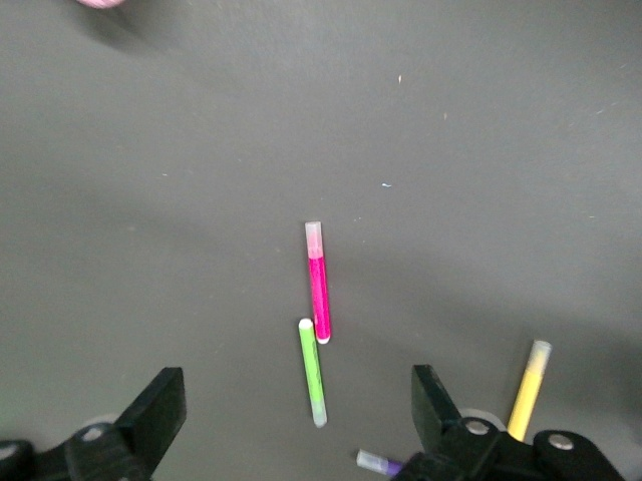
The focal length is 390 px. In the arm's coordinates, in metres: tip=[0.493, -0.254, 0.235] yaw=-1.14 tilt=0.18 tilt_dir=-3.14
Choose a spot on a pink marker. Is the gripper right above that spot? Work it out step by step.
Pink marker: pixel (313, 227)
Going straight down, the gripper lands at: (331, 246)
Error right in the image ≈ -0.017 m
Error up in the image ≈ 0.022 m
Image right, in the arm's axes = (cos(yaw), sin(yaw)) = (cos(-1.14), sin(-1.14)) = (0.418, -0.909)
Image up, in the arm's axes = (-sin(yaw), cos(yaw)) = (0.909, 0.418)
Move = error right × image right + error up × image up = -0.017 × (0.418, -0.909) + 0.022 × (0.909, 0.418) = (0.013, 0.025) m
Goal = tip + move = (0.493, -0.254) + (0.013, 0.025) = (0.506, -0.229) m
Distance to move = √(0.013² + 0.025²) = 0.028 m
Lined up (within 0.02 m)? 0.028 ≥ 0.02, so no
